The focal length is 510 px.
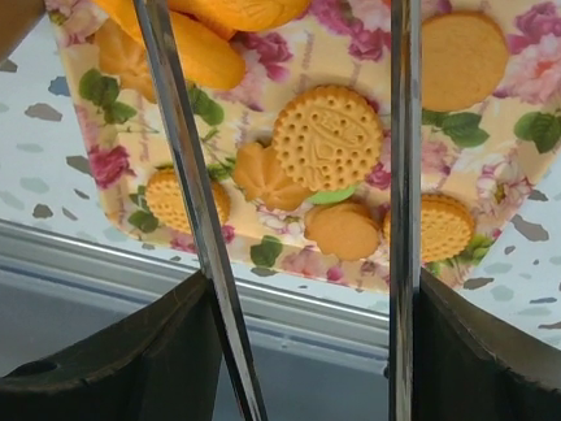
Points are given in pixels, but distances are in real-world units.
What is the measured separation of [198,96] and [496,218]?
15.7 cm

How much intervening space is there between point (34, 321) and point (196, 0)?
0.40 m

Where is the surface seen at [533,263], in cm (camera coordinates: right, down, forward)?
(14.9, 3.1, 28.9)

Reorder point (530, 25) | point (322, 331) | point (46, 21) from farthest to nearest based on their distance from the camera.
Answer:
1. point (322, 331)
2. point (46, 21)
3. point (530, 25)

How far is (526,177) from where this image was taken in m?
0.22

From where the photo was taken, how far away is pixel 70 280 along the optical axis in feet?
1.35

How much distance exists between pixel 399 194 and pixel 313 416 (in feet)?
1.59

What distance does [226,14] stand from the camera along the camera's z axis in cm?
18.4

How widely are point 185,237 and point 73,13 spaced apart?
0.471 feet

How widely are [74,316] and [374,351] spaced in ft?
0.86

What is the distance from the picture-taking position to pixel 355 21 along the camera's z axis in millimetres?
194

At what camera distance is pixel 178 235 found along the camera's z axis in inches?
12.48

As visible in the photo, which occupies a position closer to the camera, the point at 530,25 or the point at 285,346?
the point at 530,25

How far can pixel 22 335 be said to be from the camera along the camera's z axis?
517 mm

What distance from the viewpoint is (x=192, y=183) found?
112 mm

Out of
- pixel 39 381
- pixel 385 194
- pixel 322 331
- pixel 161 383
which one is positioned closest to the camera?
pixel 39 381

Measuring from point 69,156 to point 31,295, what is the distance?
0.20m

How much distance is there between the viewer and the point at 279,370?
466mm

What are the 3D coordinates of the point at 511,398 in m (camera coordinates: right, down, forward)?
(0.030, 0.025, 0.065)

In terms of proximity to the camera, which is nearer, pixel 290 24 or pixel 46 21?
pixel 290 24

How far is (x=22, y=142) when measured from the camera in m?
0.30

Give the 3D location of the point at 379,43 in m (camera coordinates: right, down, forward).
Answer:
(0.039, -0.065, 0.198)

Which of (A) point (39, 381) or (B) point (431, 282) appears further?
(B) point (431, 282)
